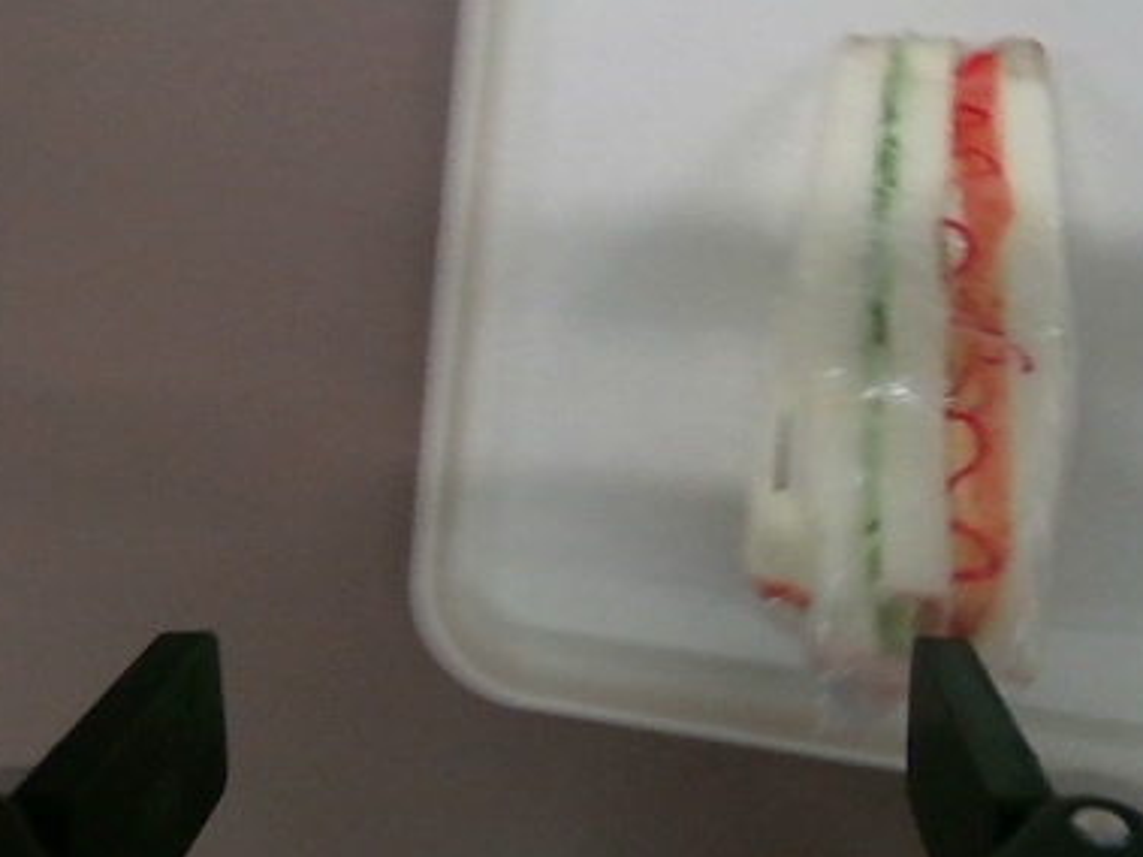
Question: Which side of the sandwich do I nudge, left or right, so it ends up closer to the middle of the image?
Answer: right

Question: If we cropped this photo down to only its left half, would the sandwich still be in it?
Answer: no

